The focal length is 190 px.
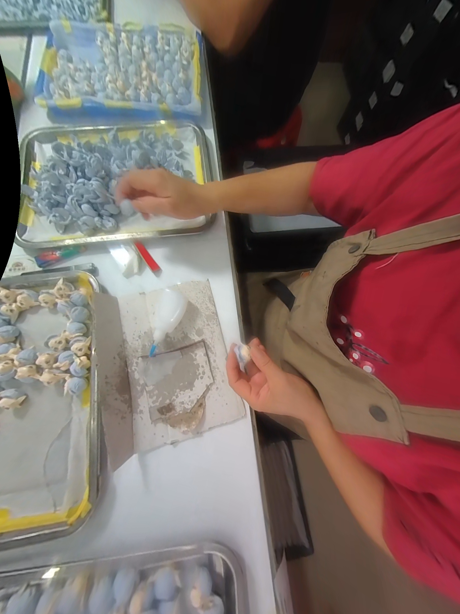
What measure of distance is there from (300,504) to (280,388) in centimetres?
102.1

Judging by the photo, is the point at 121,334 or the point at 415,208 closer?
the point at 415,208

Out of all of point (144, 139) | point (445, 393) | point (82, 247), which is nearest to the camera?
point (445, 393)

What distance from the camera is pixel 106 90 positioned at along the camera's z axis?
39.5 centimetres

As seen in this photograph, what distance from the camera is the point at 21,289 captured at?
12.21 inches

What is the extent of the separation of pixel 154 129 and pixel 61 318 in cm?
40.4

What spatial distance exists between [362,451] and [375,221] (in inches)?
9.98

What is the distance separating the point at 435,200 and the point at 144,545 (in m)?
0.49

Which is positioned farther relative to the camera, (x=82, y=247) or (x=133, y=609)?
(x=82, y=247)

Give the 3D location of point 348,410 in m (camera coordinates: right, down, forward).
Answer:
(0.127, 0.111, 0.209)

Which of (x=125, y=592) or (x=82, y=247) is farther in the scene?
(x=82, y=247)

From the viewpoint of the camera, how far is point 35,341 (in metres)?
0.30

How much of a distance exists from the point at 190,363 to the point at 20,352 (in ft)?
0.82

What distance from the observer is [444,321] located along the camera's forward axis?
6.47 inches

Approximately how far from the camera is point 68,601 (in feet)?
0.74

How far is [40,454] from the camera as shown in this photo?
0.27m

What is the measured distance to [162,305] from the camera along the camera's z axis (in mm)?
302

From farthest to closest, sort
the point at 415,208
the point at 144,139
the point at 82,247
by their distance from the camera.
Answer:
the point at 144,139, the point at 82,247, the point at 415,208

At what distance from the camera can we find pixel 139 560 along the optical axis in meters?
0.24

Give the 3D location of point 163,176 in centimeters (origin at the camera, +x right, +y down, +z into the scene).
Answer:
(-9.1, -17.7, 26.3)

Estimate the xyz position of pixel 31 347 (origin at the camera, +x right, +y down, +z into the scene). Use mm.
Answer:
(-306, 62, 300)

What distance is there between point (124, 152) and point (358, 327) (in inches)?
18.55

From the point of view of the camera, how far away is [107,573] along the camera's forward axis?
0.777 feet
